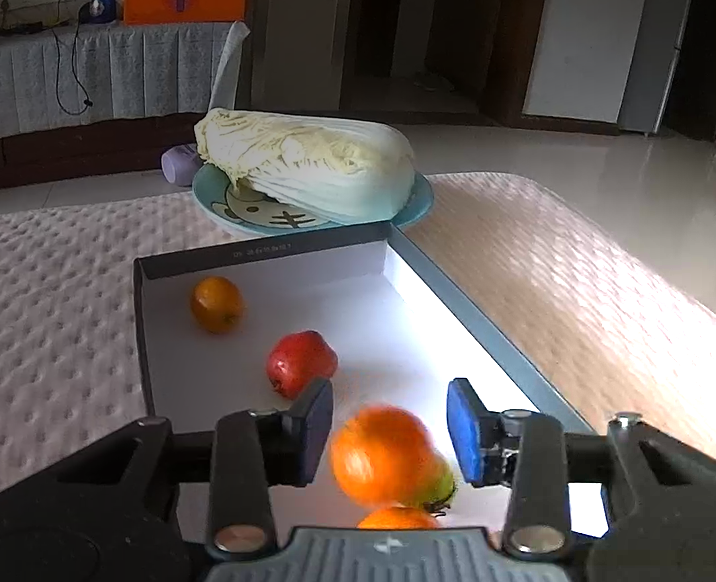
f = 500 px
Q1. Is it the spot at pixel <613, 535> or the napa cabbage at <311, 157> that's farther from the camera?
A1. the napa cabbage at <311, 157>

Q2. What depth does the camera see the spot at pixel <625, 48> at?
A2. roughly 95.3 in

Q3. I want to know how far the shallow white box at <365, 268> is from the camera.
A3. roughly 14.1 in

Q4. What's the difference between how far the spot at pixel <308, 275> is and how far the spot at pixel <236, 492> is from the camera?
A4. roughly 10.3 in

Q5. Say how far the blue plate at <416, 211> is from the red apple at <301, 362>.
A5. roughly 7.8 in

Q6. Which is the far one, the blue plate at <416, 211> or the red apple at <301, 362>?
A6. the blue plate

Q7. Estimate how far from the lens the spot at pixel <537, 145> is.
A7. roughly 95.2 in

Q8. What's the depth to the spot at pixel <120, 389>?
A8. roughly 10.1 in

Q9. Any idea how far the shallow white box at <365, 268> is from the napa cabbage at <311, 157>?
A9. roughly 3.9 in

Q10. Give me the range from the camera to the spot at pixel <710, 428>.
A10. roughly 10.0 in

